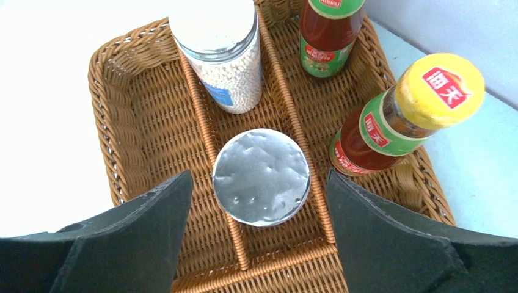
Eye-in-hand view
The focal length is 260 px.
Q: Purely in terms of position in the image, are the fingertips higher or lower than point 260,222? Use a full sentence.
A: In the image, the fingertips appear higher than point 260,222.
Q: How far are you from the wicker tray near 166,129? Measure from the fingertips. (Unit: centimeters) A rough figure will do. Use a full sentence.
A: Right now, the wicker tray near 166,129 is 20 centimeters from the gripper tips.
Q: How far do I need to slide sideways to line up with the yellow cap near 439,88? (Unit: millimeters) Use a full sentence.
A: Centering the tool tip on the yellow cap near 439,88 calls for a sideways translation of 78 millimeters right.
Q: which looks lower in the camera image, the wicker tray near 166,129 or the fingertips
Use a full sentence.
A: The fingertips are lower in the camera image.
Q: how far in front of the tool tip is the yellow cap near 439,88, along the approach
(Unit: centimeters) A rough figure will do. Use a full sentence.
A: In the pointing direction, the distance still to close between the jaws and the yellow cap near 439,88 is 1 centimeter.
